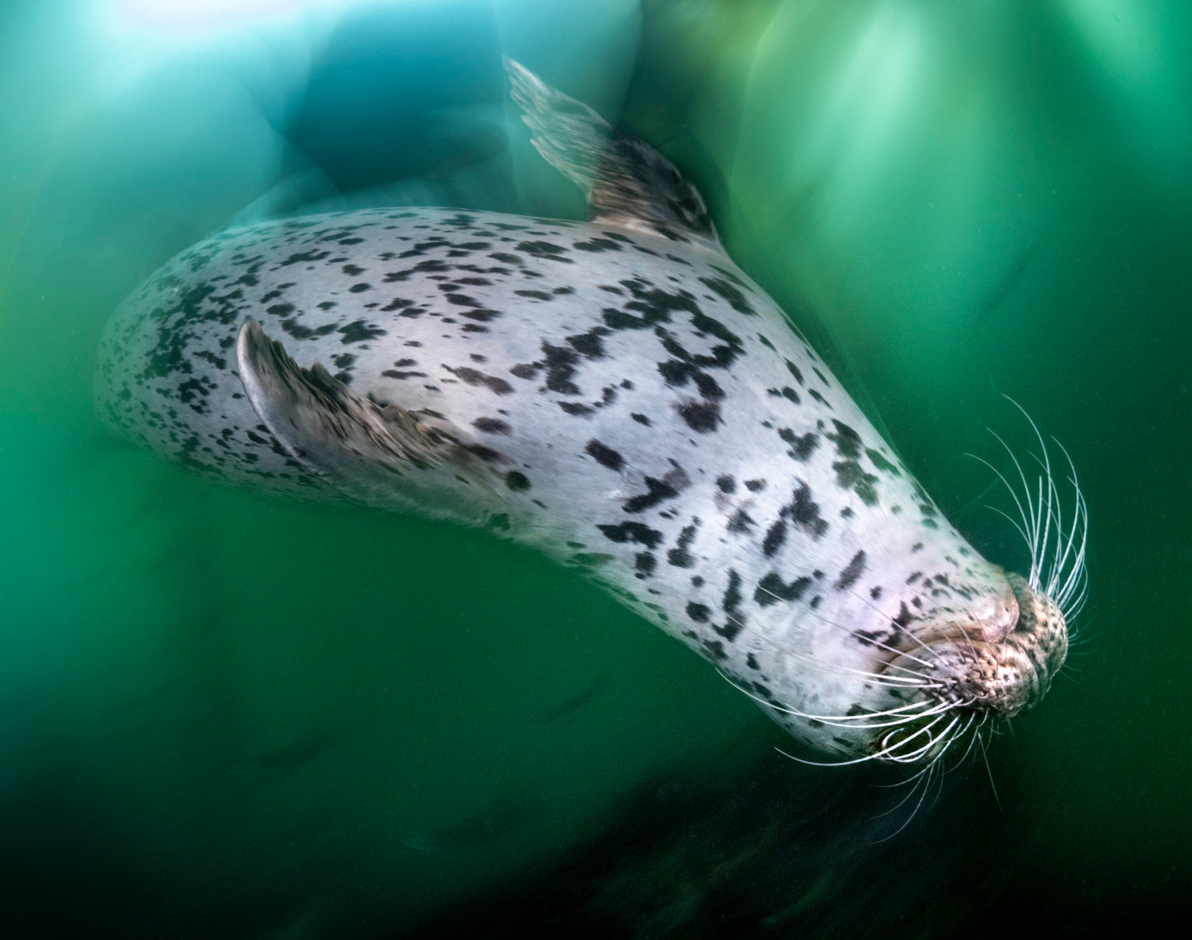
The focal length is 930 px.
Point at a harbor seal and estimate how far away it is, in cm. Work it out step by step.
Pixel: (605, 434)
Opposite edges: (190, 248), (1062, 642)
Span in pixels = sqrt((1062 - 190)^2 + (642 - 248)^2) = 957 px
True span ≈ 100.0 cm
Distance = focal length * true span / span in pixels = 930 * 100.0 / 957 = 97.2 cm
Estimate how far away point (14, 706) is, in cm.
117.5
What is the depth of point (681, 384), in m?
0.96
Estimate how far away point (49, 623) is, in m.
1.19
